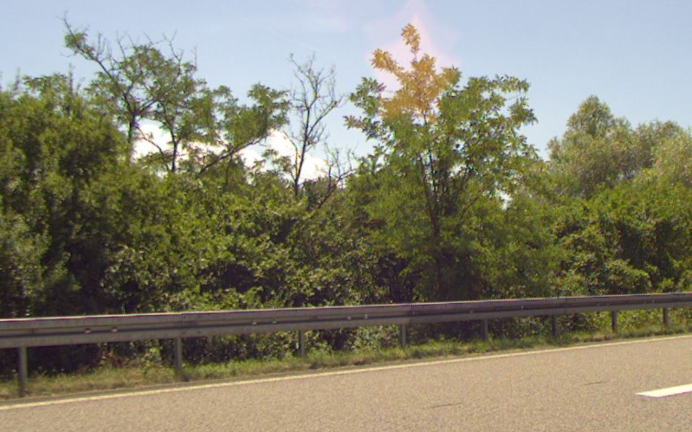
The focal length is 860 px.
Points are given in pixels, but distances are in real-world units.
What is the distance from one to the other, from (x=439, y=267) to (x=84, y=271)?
23.1 ft

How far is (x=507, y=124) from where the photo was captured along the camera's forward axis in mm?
18473

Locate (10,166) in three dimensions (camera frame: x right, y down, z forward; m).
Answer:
(-4.92, -0.69, 12.79)

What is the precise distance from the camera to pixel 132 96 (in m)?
21.7

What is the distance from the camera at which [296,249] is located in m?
17.3

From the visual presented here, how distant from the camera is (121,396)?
902 centimetres

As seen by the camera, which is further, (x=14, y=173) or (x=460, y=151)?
(x=460, y=151)

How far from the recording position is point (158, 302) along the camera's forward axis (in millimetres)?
13148

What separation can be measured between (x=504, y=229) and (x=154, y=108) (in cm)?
958

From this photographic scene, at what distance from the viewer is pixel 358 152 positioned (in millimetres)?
20345

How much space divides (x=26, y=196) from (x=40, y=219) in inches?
18.3

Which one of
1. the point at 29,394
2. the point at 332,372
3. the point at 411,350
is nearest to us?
the point at 29,394

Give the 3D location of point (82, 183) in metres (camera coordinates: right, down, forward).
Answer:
(-3.86, -0.46, 12.71)

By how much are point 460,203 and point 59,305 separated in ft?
32.1

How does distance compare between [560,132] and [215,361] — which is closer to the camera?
[215,361]

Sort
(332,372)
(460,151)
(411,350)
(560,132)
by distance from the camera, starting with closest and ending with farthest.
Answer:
(332,372) → (411,350) → (460,151) → (560,132)

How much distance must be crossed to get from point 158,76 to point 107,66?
415cm

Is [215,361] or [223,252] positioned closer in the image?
[215,361]

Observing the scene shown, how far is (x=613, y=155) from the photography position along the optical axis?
151 feet

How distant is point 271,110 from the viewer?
83.8ft

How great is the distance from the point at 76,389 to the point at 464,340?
8991mm

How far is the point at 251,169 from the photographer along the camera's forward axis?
28397 mm

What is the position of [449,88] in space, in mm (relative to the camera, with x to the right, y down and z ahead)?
(2402, -2806, 19812)
